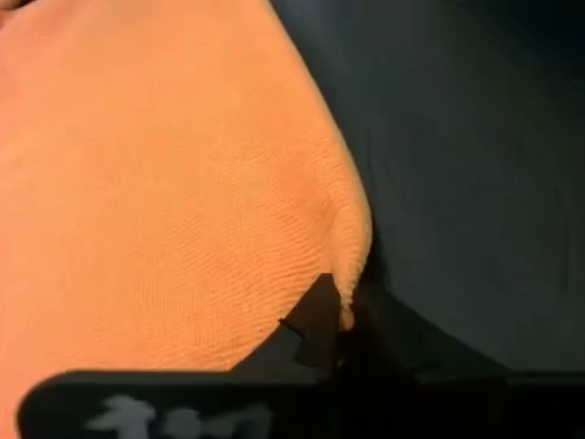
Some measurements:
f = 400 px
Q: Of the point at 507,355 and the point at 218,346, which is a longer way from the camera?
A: the point at 218,346
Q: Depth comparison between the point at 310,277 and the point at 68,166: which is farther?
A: the point at 68,166
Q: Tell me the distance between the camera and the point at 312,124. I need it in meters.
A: 0.146 meters
